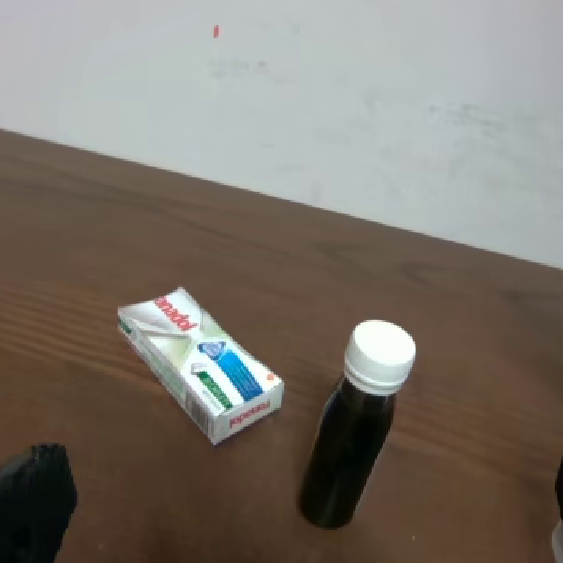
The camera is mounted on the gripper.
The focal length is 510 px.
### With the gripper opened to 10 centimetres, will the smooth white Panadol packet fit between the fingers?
yep

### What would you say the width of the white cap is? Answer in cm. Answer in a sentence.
The white cap is roughly 2.8 centimetres across.

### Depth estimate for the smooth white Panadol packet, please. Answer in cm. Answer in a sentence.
Along the camera's viewing axis, the smooth white Panadol packet is 29.5 centimetres out.

